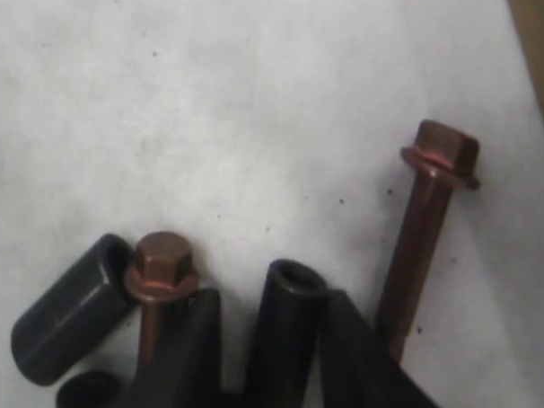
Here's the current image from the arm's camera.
What distance separates pixel (232,254) from the camera? Tell me briefly.
The distance from the camera to pixel (232,254) is 12.9 cm.
Can you tell how far pixel (194,150) is from the camera? Use a full sentence.
From where the picture was taken, pixel (194,150) is about 12.3 cm away.
What's the z-distance of the sleeve at pixel (284,323) from the camera? Use a full sentence.
From where the picture was taken, the sleeve at pixel (284,323) is about 10.8 cm away.
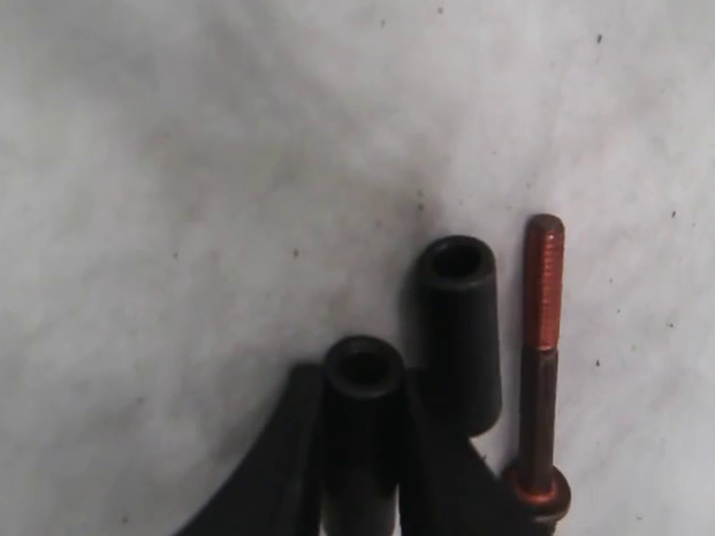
What distance separates the loose bolt at pixel (542,358) from the camera? Use a full sentence.
The distance from the camera to the loose bolt at pixel (542,358) is 13.9 cm.
Can you tell how far pixel (230,273) is from the camera? Use a full sentence.
From where the picture was taken, pixel (230,273) is about 10.3 cm away.
What's the z-distance of the black sleeve at pixel (362,449) from the camera? Use a full sentence.
From where the picture was taken, the black sleeve at pixel (362,449) is about 10.6 cm away.
